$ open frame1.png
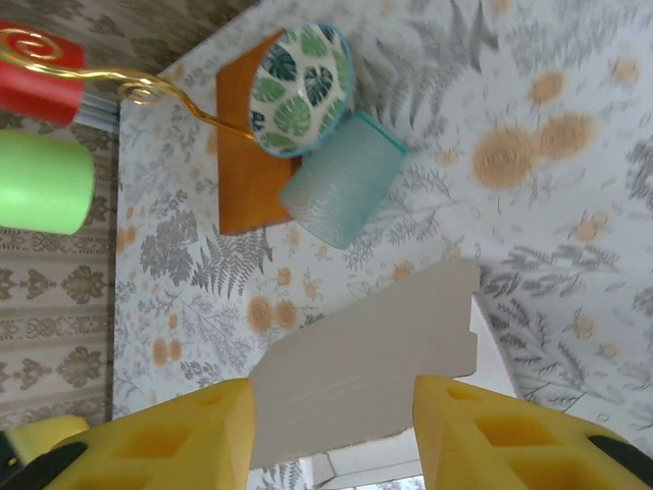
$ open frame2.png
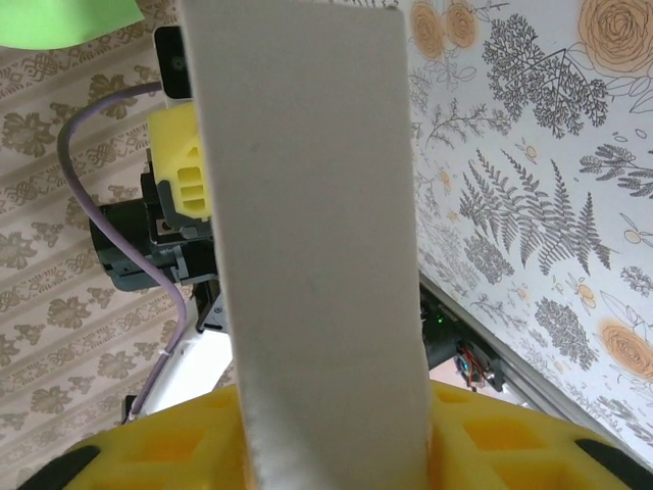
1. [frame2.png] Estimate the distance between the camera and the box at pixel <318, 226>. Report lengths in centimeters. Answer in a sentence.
Its depth is about 5.5 cm.
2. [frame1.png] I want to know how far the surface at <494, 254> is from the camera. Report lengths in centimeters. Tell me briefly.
29.5 cm or so.
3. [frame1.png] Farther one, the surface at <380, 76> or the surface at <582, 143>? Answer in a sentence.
The farther one is the surface at <380, 76>.
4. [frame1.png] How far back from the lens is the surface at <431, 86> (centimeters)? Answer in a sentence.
Its depth is about 33.8 cm.
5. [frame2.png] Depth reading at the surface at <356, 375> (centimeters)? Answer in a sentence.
It's 6.0 cm away.
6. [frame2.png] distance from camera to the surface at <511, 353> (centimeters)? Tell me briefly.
Roughly 42.7 cm.
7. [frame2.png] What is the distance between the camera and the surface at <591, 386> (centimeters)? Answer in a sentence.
That's 31.0 cm.
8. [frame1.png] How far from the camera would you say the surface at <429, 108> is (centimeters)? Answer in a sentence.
It's 33.7 cm away.
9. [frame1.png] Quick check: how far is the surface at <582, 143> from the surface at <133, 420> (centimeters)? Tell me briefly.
Estimated: 29.9 cm.
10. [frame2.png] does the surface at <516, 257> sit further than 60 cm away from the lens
no
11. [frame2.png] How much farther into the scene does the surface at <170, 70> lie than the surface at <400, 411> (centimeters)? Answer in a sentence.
The surface at <170, 70> sits 18.1 cm further back.
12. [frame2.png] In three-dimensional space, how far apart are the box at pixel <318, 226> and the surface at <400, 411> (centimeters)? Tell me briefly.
About 3.3 cm, straight-line.
